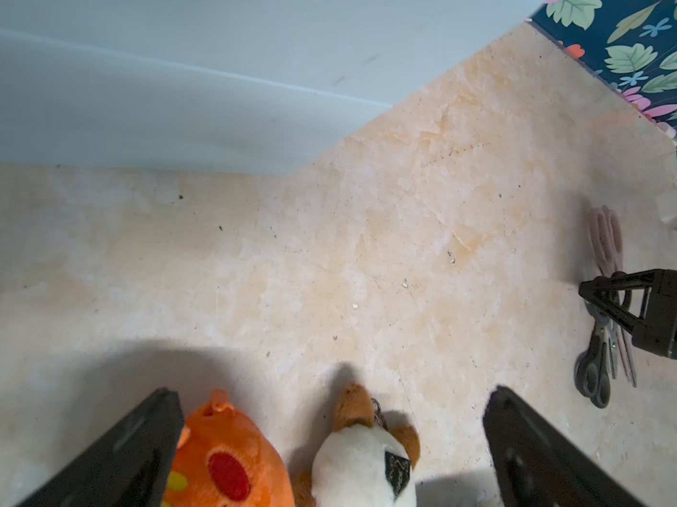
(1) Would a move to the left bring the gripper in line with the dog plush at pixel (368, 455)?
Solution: no
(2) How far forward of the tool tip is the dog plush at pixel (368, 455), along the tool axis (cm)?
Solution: 4.1 cm
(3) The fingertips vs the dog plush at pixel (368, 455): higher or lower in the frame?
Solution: higher
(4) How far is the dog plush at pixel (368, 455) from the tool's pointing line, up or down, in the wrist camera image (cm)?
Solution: down 9.9 cm
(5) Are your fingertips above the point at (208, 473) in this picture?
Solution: yes
